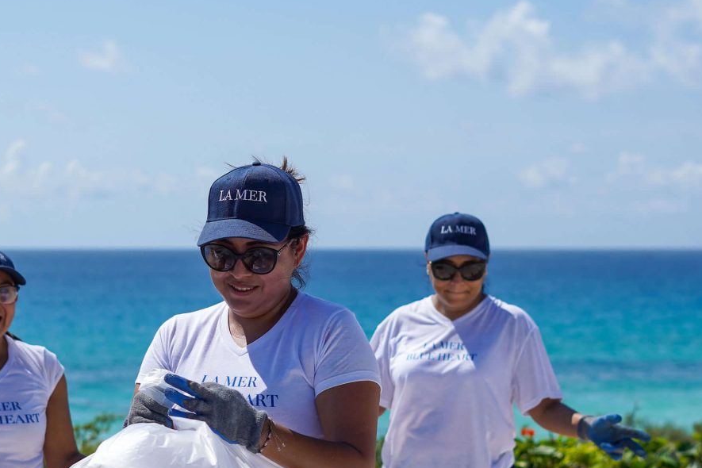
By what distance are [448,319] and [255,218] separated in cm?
197

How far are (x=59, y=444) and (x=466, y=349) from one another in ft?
5.03

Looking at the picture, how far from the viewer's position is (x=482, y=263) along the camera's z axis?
4702mm

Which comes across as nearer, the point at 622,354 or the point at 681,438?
the point at 681,438

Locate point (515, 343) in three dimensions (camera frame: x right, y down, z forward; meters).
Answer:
(0.62, 0.41, 4.61)

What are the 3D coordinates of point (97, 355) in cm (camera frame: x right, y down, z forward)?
(-855, 410, 4108)

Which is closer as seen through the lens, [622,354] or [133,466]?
[133,466]

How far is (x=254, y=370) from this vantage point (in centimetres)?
287

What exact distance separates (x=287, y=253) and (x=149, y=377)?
44cm

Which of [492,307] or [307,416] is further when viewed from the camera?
[492,307]

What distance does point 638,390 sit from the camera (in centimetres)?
3484

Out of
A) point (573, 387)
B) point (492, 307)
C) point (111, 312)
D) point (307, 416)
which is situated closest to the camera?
point (307, 416)

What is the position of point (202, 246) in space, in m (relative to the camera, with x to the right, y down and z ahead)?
(-0.35, 0.03, 2.88)

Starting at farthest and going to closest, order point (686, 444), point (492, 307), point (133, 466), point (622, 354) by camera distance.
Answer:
point (622, 354)
point (686, 444)
point (492, 307)
point (133, 466)

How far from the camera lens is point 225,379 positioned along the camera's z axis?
9.49 feet

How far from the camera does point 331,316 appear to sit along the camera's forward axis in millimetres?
2906

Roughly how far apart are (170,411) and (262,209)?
54 cm

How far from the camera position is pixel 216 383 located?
8.98 ft

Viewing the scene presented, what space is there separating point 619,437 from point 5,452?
2.22 m

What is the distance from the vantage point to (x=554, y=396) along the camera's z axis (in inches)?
183

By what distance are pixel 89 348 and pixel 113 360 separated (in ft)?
11.7

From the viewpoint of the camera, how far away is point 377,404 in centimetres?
284

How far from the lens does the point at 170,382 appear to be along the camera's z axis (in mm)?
2569
